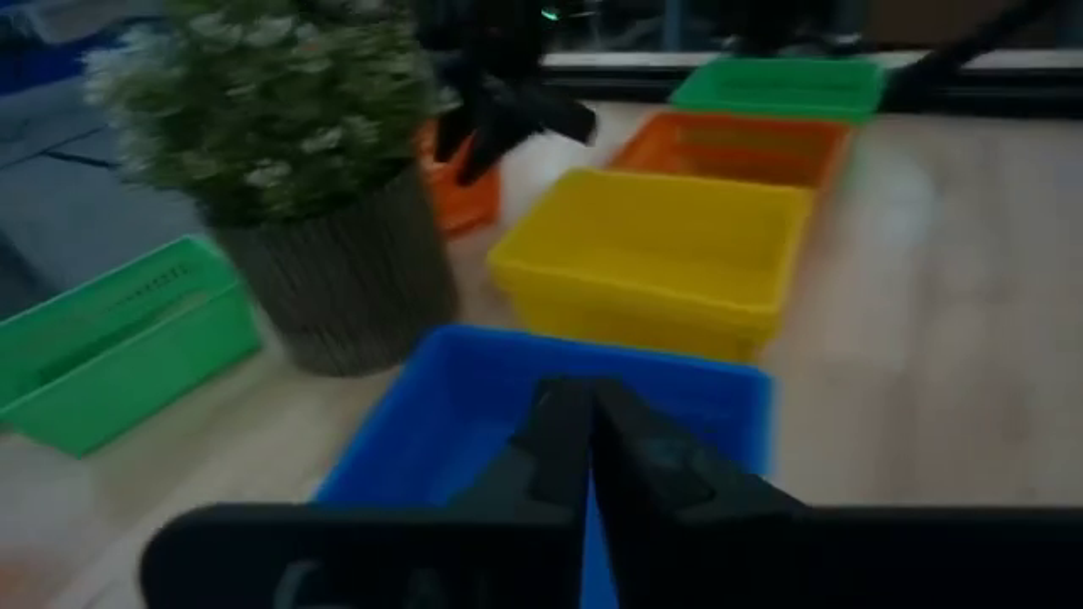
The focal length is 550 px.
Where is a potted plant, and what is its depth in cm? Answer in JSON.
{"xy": [264, 95], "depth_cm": 24.6}
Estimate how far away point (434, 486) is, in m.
0.264
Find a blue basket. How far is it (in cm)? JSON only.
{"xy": [442, 423], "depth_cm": 27.0}
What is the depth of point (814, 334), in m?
0.339
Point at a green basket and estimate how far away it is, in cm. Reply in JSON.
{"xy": [830, 90], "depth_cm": 52.1}
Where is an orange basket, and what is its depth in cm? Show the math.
Position in the image: (747, 149)
Edges: (638, 133), (844, 163)
Size in the image = sqrt((844 - 638)^2 + (163 - 133)^2) = 208 px
True size: about 15.8 cm
Depth = focal length * true size / size in the image = 550 * 15.8 / 208 = 41.8 cm
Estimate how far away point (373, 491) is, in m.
0.223
